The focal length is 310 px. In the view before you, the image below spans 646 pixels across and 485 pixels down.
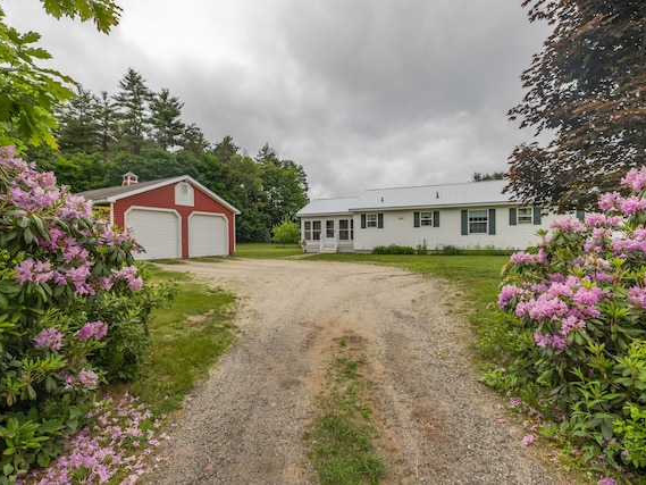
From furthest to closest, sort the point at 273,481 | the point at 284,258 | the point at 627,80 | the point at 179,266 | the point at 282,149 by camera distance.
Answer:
the point at 282,149 > the point at 284,258 > the point at 179,266 > the point at 627,80 > the point at 273,481

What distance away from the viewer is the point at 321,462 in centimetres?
210

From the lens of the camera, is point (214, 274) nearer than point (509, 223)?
Yes

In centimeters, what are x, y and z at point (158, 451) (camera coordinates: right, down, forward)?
(-120, 152, 226)

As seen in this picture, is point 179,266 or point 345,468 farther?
point 179,266

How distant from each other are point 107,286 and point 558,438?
346 centimetres

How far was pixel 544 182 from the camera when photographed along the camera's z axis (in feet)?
18.8

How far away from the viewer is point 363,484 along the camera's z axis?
6.29 ft

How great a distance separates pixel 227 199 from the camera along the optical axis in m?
33.2

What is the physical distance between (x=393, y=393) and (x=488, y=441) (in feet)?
2.78

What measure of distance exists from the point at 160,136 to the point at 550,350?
42.0m

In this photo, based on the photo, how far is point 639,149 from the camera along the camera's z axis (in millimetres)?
4602

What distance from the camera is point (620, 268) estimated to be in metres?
2.51

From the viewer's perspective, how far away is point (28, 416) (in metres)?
1.99

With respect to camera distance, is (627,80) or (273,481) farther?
(627,80)

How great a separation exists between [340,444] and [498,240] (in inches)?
656

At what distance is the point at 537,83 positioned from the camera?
582 centimetres

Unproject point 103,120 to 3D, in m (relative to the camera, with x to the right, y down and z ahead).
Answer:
(-24.76, -13.71, 35.05)

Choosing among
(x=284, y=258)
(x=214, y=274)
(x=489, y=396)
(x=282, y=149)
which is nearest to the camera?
(x=489, y=396)

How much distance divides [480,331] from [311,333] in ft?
7.74

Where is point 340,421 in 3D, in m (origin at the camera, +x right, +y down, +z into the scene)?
(0.14, 1.45, 2.53)

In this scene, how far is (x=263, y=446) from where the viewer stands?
228 centimetres

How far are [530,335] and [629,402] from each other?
1.13 meters
